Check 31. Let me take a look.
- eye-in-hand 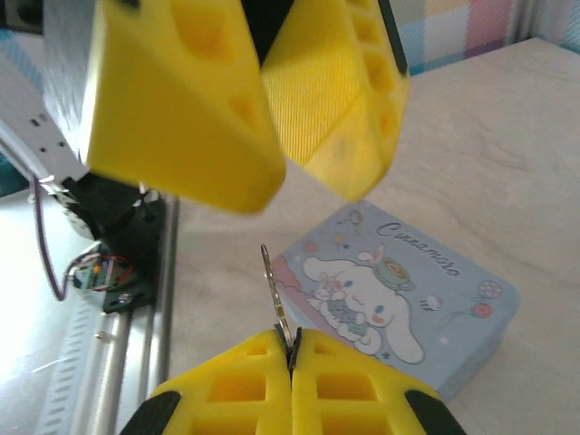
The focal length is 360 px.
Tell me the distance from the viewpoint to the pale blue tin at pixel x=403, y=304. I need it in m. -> 0.275m.
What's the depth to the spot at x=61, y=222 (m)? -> 0.616m.
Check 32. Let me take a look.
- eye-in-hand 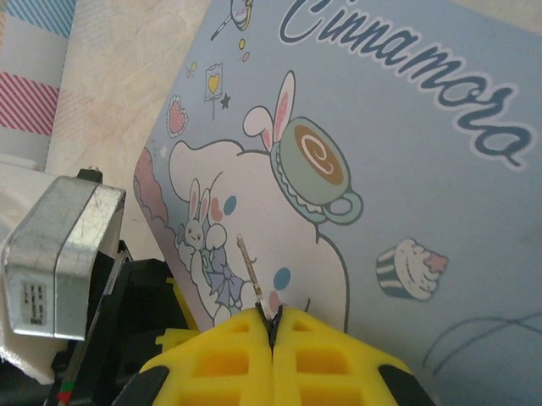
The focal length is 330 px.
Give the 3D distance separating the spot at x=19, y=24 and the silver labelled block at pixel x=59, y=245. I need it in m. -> 0.626m.
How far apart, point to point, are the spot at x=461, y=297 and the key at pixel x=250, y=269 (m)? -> 0.062m.
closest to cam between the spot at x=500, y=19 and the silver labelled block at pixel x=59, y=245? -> The spot at x=500, y=19.
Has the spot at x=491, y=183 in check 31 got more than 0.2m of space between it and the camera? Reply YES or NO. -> YES.
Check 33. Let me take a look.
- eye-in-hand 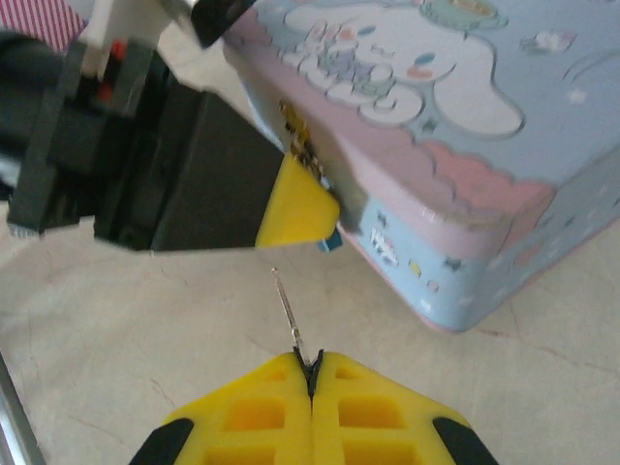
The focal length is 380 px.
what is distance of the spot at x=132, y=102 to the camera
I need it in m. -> 0.113m.
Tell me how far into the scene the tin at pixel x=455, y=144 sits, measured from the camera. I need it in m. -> 0.109m.
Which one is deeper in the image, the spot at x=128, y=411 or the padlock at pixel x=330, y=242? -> The spot at x=128, y=411.
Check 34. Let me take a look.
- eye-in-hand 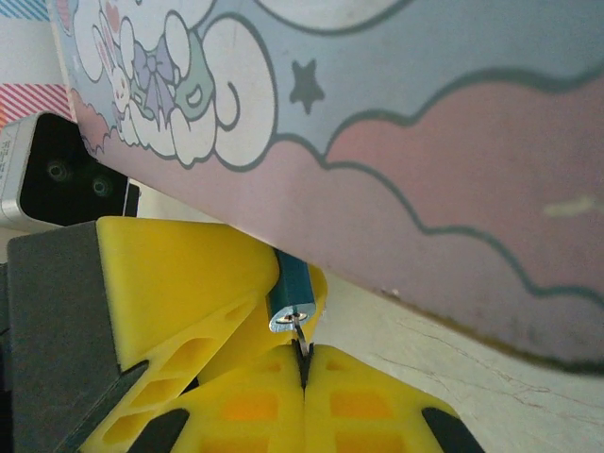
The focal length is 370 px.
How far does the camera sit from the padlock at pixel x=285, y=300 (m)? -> 0.093m.
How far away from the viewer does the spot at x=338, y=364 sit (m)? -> 0.079m.
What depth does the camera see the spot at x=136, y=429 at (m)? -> 0.084m.
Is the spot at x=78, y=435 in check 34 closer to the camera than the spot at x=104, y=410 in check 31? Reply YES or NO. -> YES.
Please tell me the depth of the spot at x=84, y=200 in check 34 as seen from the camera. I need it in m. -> 0.146m.
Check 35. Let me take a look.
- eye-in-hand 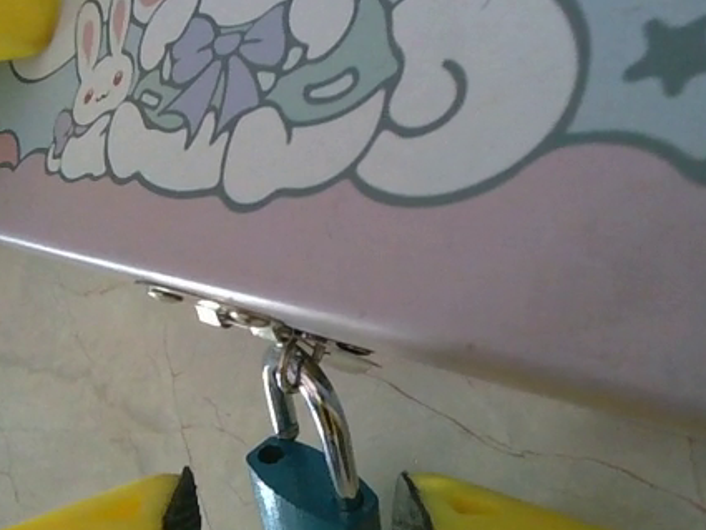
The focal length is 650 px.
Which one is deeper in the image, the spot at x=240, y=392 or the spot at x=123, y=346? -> The spot at x=123, y=346.
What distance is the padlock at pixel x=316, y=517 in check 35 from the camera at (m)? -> 0.101m.
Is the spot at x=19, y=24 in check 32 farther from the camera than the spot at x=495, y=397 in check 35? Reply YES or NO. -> YES.
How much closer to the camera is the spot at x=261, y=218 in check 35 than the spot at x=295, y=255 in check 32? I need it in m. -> 0.040m.
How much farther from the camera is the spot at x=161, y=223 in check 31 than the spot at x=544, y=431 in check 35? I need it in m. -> 0.417m.
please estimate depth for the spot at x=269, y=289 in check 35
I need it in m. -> 0.058m.
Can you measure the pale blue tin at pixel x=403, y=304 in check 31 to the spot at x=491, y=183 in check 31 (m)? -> 0.256m.
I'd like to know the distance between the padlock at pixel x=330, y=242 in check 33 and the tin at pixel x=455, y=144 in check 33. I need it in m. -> 0.079m.
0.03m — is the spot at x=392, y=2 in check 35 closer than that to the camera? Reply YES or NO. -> NO.
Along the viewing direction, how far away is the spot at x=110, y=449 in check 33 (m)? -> 0.242m.
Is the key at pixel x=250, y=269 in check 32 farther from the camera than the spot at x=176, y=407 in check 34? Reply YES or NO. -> YES.
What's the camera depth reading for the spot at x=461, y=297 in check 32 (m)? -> 0.070m.
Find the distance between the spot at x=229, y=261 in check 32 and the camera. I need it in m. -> 0.121m.
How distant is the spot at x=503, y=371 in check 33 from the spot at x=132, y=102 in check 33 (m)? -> 0.184m.
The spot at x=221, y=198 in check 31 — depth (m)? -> 0.068m.
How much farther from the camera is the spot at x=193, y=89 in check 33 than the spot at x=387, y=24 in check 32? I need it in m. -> 0.048m.
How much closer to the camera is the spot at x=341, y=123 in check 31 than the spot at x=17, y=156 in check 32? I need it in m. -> 0.483m.
